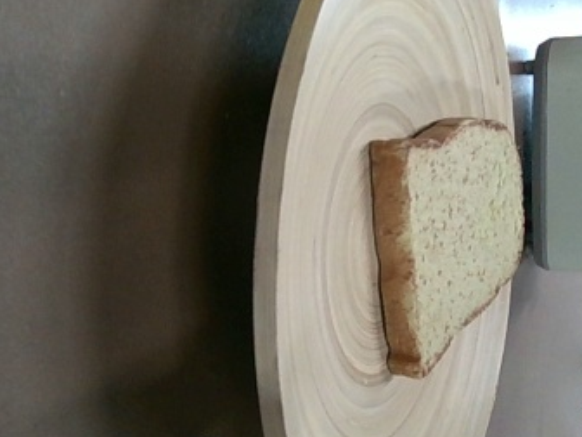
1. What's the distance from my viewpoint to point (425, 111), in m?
0.349 meters
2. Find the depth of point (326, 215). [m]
0.268 meters
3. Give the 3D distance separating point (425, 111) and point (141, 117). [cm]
18.9 centimeters
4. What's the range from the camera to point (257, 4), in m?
0.248 meters
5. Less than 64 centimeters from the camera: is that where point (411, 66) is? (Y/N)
Y
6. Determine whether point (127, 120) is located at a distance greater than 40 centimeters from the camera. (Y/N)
N
